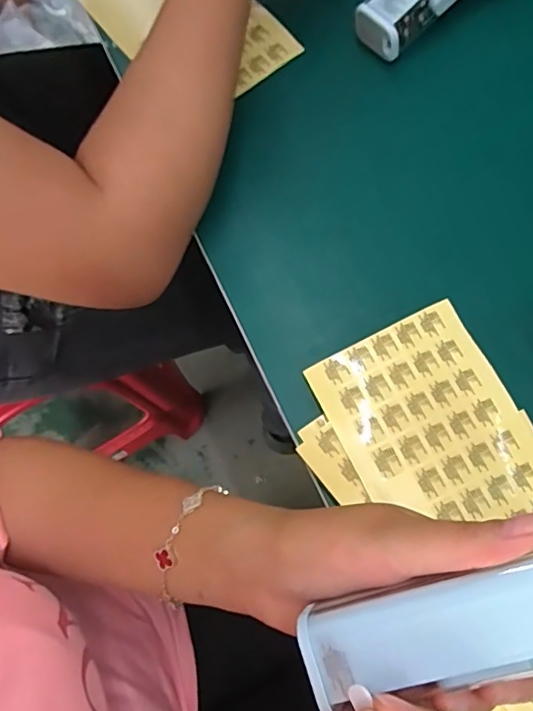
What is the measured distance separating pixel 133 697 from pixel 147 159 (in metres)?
0.350

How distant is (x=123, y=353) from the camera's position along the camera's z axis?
594 mm

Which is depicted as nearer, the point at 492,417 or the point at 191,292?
the point at 492,417

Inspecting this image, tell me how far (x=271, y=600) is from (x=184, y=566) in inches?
1.89

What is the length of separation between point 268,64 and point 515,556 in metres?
0.395

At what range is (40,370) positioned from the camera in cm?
57.1

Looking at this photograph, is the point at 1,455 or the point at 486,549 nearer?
the point at 486,549

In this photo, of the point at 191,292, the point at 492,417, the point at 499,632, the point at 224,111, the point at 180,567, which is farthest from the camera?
the point at 191,292

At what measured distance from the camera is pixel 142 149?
33.0 cm

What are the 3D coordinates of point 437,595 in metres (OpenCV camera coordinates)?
(0.062, 0.087, 0.182)

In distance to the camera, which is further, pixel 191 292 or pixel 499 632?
pixel 191 292

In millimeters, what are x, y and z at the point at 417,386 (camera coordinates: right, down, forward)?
(94, 21, 324)

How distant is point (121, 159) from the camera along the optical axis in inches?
13.04

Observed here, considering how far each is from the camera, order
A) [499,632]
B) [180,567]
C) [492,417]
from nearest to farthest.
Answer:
[499,632]
[180,567]
[492,417]

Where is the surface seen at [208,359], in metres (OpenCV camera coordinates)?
(-0.113, 0.016, 1.105)

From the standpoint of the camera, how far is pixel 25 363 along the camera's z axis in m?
0.561

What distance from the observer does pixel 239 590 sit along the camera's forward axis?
8.95 inches

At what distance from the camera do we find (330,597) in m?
0.205

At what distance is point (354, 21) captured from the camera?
1.381 ft

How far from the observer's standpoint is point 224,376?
3.666ft

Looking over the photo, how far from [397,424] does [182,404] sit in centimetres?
70.6

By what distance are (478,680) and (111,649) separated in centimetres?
28.8

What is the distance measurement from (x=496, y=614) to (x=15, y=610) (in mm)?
212
